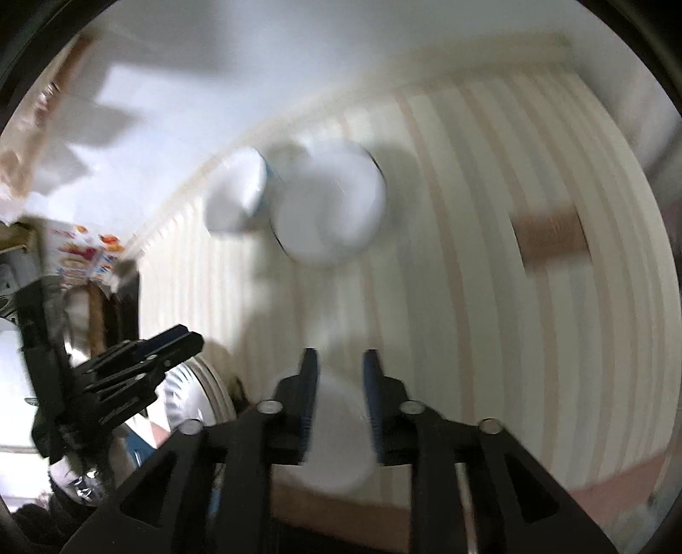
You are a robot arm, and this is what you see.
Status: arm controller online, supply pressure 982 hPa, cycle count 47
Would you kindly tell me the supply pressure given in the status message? The supply pressure is 982 hPa.
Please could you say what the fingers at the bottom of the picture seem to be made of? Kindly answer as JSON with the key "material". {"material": "black plastic"}
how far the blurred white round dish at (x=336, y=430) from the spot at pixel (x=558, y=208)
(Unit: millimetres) 304
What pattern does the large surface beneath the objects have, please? It has stripes in pale cream, grey and tan.
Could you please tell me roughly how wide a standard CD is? A standard CD is about 12 centimetres in diameter.
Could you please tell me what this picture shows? It is a slightly blurry wrist-camera view looking past a black gripper's fingers at a pale surface with white round dishes on it, with another black gripper and some clutter at the left.
